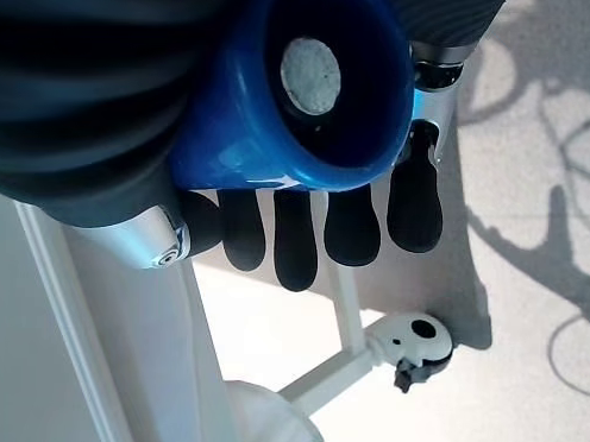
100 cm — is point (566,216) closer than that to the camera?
yes
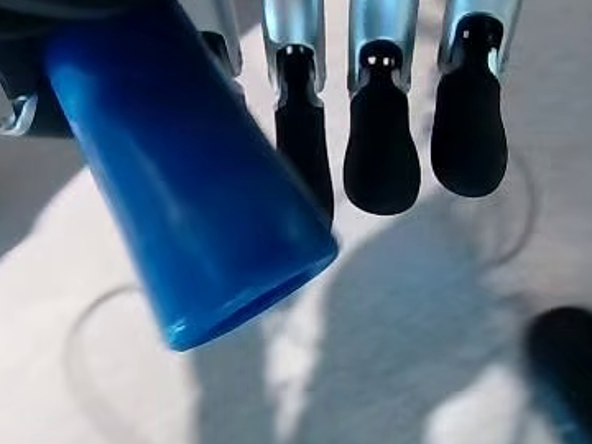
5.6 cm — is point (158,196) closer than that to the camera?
no
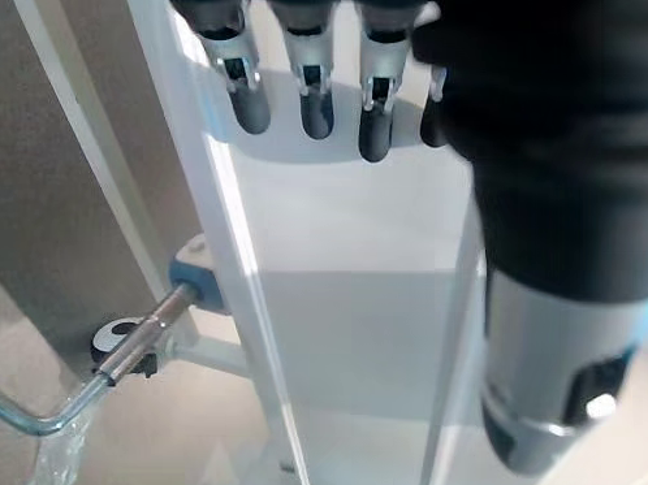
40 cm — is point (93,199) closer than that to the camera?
no
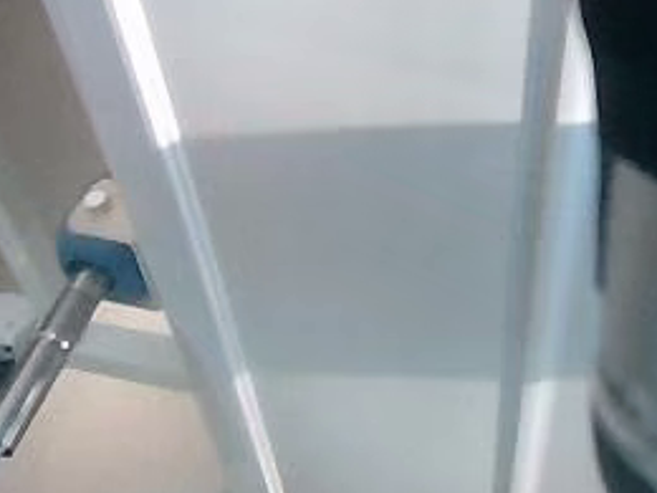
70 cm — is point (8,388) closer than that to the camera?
yes
